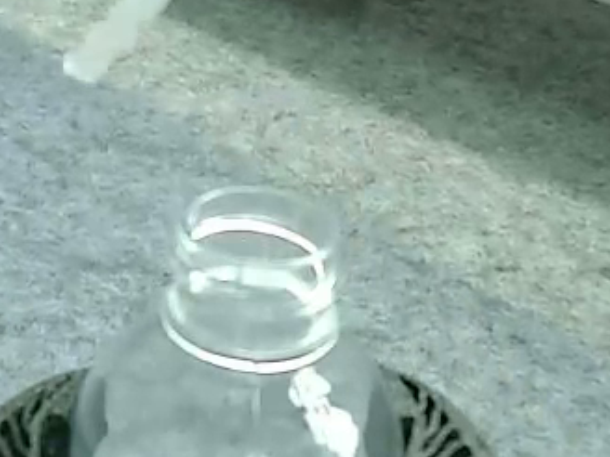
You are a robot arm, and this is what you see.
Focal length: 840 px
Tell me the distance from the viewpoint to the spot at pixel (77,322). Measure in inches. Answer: 9.4 inches.
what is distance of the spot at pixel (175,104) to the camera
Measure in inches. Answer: 12.9 inches.
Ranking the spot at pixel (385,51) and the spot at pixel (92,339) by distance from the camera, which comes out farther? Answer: The spot at pixel (385,51).
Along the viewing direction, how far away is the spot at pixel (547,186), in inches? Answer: 12.4 inches.
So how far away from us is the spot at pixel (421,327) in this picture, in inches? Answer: 10.1 inches.
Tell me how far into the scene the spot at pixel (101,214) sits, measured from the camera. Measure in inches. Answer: 10.8 inches.
